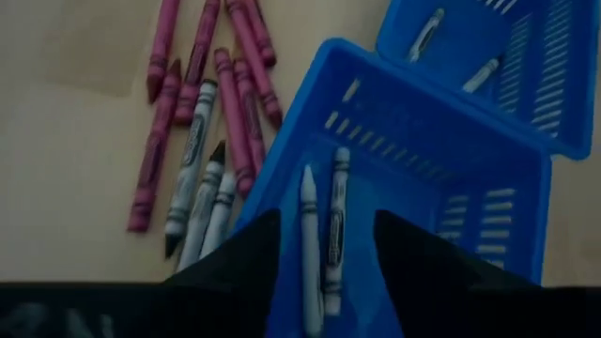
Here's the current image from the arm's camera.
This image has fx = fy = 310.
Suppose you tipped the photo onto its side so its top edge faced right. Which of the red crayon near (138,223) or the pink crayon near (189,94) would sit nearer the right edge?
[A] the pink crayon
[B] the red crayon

A

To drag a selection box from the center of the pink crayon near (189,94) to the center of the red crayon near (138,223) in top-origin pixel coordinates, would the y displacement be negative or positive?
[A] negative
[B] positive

B

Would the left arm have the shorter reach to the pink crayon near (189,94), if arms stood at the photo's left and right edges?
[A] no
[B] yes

B

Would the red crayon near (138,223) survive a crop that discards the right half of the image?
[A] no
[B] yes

B

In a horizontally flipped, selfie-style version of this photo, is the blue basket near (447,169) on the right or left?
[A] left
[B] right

A

